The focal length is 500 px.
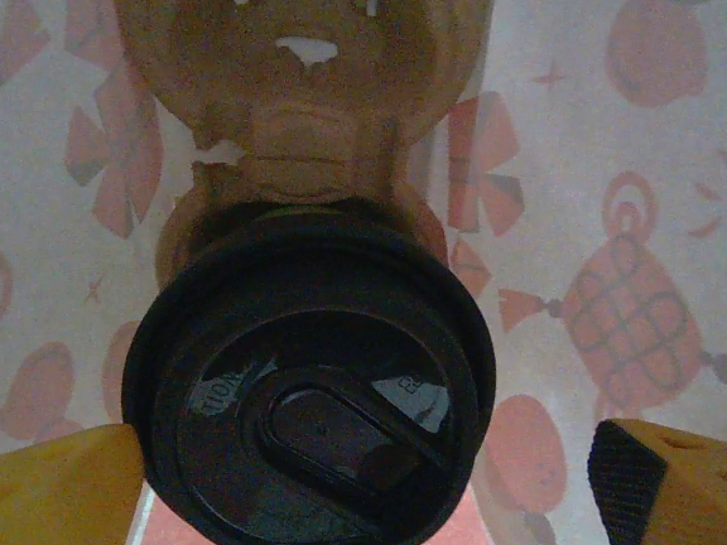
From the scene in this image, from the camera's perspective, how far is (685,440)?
0.080m

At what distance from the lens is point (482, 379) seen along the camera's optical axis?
0.345ft

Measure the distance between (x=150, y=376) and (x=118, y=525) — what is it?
2.6 centimetres

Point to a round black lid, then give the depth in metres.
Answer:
(309,400), 0.095 metres

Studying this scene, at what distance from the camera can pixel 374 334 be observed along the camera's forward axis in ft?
0.303

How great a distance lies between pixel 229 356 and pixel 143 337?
0.76 inches

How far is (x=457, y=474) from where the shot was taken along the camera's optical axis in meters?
0.098

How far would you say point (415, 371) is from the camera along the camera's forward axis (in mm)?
95

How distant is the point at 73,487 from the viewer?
0.073m

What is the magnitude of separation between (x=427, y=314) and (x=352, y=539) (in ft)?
0.163

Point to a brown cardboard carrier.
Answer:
(303, 72)

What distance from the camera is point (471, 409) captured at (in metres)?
0.097

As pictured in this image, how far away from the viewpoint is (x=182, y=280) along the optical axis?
9.6 centimetres

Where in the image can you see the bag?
(299, 138)

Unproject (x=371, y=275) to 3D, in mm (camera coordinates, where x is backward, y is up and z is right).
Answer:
(-95, -1, 2)

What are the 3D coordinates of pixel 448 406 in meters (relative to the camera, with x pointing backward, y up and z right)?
(-0.097, -0.026, 0.017)

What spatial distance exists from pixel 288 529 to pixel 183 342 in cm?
4.5
